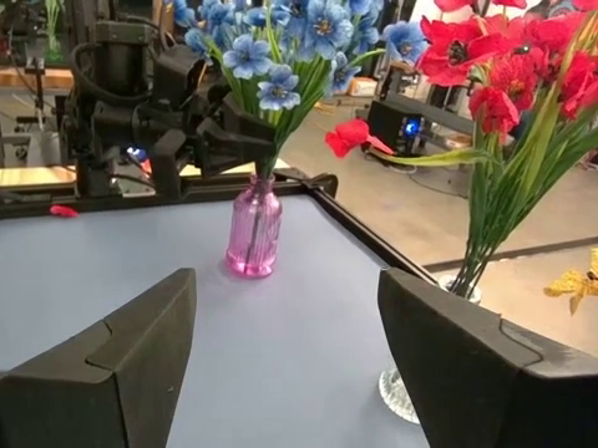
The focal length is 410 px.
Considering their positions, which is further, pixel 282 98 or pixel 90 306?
pixel 90 306

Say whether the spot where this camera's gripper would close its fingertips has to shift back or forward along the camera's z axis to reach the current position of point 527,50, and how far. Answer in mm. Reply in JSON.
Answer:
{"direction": "forward", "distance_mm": 95}

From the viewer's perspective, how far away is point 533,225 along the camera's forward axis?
326.6 cm

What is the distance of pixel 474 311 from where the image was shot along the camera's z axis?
0.083m

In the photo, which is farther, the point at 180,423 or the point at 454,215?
the point at 454,215

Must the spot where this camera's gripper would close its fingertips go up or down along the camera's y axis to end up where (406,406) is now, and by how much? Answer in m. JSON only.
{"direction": "down", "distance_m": 0.144}

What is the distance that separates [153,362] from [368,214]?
2.896m

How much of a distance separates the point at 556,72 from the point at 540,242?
323.3cm

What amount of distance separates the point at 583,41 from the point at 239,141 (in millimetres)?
264

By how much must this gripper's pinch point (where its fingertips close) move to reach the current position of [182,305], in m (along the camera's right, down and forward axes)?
(-0.025, 0.000, -0.024)

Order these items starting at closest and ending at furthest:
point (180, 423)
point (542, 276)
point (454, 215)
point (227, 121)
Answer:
point (180, 423) → point (227, 121) → point (542, 276) → point (454, 215)

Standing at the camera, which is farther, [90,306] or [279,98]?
[90,306]

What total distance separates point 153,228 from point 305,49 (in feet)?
1.196

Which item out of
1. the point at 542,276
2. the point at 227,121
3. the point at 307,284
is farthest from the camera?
the point at 542,276

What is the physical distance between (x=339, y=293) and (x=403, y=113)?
135.21 inches

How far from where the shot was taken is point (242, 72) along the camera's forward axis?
1.069 feet

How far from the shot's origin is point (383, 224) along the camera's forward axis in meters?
2.812

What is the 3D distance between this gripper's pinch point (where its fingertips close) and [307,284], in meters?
0.421

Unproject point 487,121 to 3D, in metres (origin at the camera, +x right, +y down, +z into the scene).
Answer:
(0.093, -0.051, 0.211)

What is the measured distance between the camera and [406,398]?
0.368m

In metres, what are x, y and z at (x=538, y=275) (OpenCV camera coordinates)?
(1.421, 0.308, 2.549)

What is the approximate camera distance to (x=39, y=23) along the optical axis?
1640 mm

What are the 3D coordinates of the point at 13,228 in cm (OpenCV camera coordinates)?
(-38.9, 0.6, 51.4)

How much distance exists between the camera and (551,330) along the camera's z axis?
81.68 inches

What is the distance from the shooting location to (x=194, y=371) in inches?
14.62

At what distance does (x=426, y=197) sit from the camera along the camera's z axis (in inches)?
134.13

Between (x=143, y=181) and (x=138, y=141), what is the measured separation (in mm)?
245
